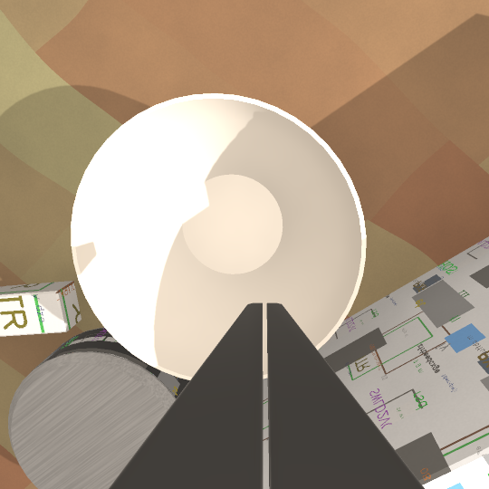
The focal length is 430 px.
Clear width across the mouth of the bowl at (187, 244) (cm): 10.1
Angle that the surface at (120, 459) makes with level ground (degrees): 0
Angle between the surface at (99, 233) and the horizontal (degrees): 65
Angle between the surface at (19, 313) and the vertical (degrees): 90
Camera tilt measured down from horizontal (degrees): 76
